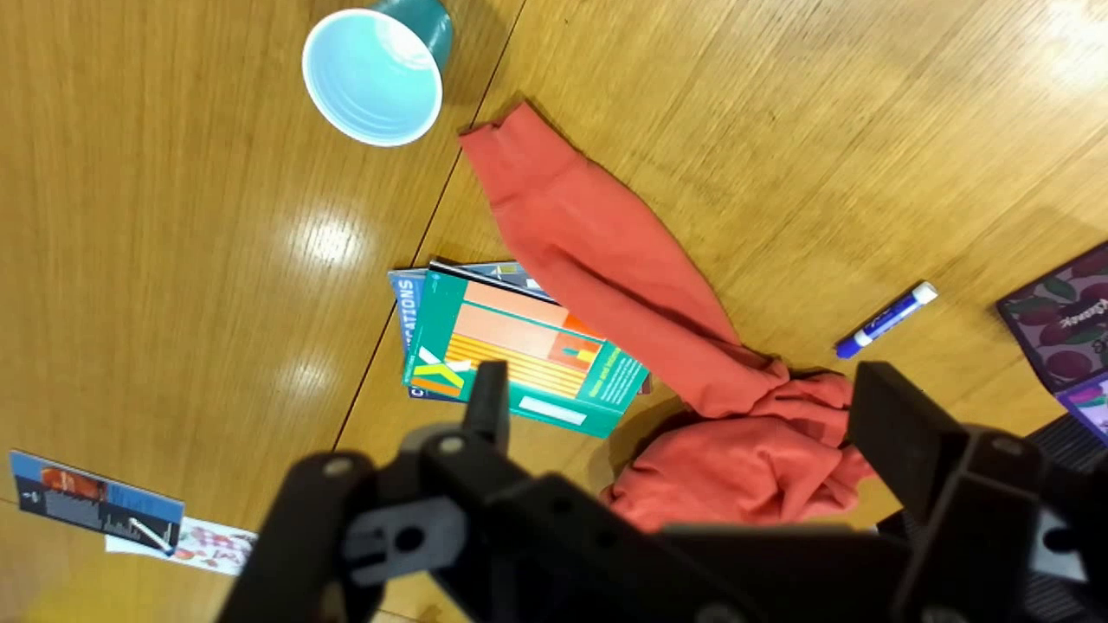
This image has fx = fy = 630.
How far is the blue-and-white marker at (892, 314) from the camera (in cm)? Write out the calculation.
True size ≈ 12.2 cm
Opposite edges: (837, 354), (932, 287)
Apparent size = √((932 - 837)² + (354 - 287)²) = 116 px
Distance = focal length · true size / apparent size = 630 · 12.2 / 116 = 66.3 cm
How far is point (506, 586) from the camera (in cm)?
9.8
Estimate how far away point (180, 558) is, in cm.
122.2
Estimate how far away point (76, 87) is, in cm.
58.3
